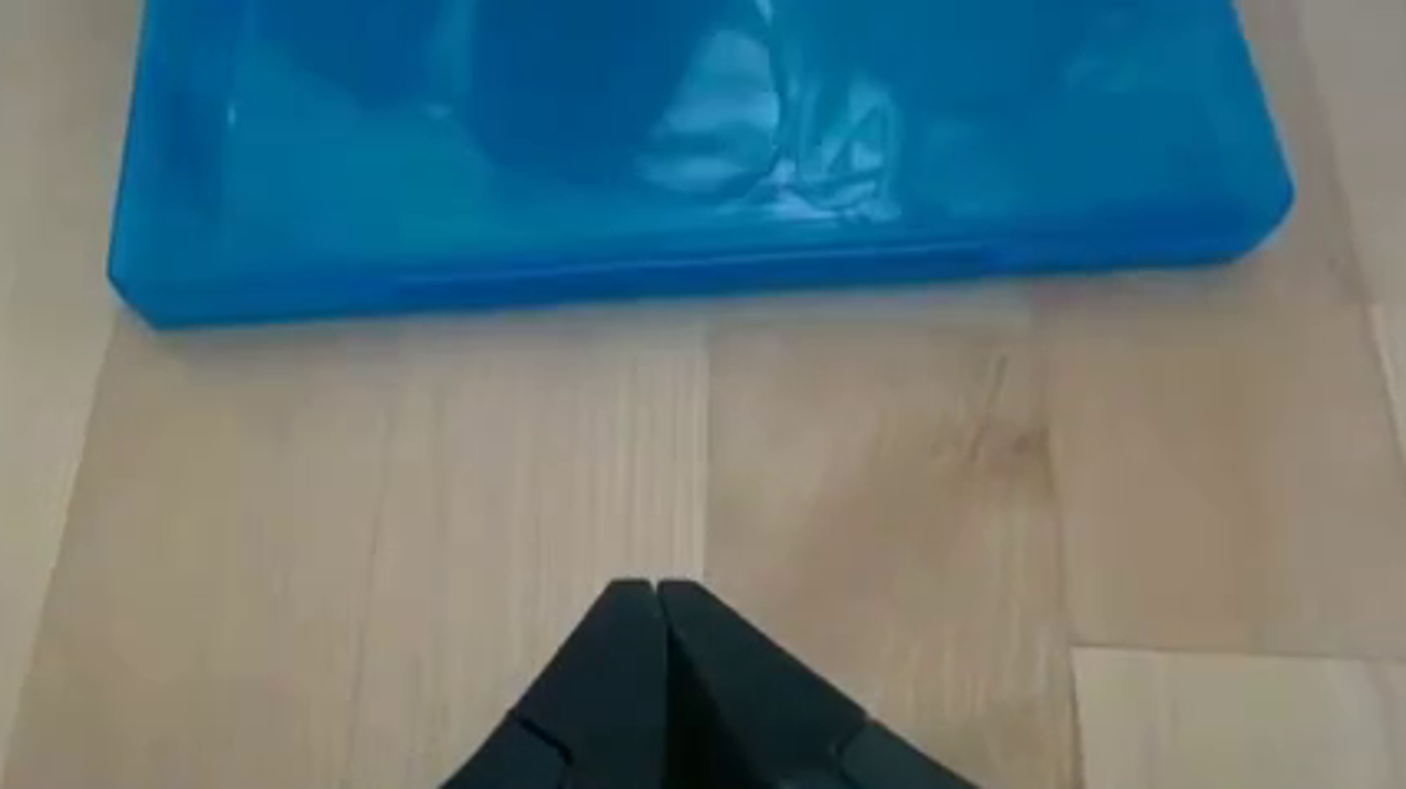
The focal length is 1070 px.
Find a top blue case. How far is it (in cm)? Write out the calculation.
Position in the image: (509, 94)
Edges: (133, 103), (1262, 103)
Span in pixels = 1262 − 133 = 1129 px
Physical span ≈ 17.7 cm
Depth = focal length × physical span / span in pixels = 1070 × 17.7 / 1129 = 16.8 cm
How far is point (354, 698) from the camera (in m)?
0.14
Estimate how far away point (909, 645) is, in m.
0.14
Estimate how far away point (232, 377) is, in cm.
16.1
